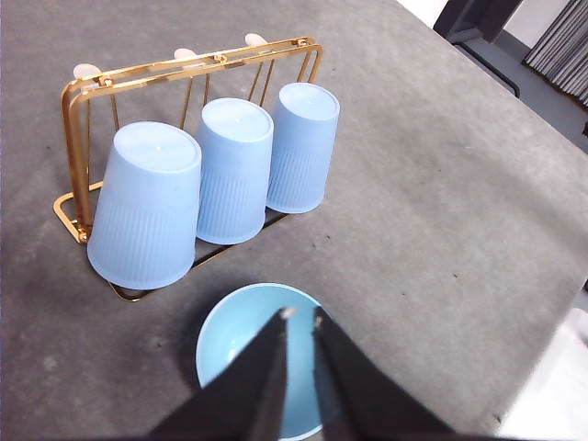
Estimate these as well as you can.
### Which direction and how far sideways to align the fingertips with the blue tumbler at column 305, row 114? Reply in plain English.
Roughly 0.1 inches to the right for the blue tumbler at column 305, row 114.

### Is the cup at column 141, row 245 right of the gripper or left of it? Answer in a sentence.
I'm going with left.

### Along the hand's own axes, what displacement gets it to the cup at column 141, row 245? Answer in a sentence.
The TCP reaches the cup at column 141, row 245 after a tool-frame translation of 4.5 inches to the left, 2.0 inches down and 6.7 inches forward.

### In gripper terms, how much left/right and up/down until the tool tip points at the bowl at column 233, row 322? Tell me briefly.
About 2.3 inches to the left and 5.2 inches down.

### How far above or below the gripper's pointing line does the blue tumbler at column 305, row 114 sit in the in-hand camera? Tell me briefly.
1.2 inches up relative to the gripper axis.

